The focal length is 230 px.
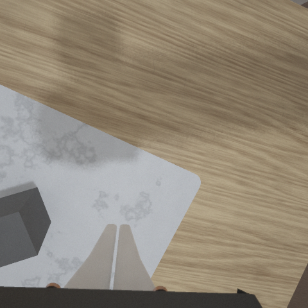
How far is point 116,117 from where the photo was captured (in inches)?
10.43

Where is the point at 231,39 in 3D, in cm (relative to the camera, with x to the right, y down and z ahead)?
(9.2, -13.6, 27.9)

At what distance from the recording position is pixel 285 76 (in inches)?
12.02

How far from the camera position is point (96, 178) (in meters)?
0.274

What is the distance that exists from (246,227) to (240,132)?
5.55 inches

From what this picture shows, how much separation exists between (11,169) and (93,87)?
0.135 metres

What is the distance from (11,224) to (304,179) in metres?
0.381

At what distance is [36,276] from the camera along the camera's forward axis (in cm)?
28.2

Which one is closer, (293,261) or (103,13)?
(103,13)

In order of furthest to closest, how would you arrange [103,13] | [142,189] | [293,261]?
[293,261]
[142,189]
[103,13]

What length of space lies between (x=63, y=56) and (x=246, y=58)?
0.217m

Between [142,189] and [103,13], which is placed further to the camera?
[142,189]

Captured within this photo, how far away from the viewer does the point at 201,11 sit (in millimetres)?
263

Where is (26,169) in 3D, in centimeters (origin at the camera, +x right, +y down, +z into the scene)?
(-15.0, 1.8, 25.2)

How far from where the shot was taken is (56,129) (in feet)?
0.823

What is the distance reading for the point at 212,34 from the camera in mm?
272

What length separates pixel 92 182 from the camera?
0.274 metres

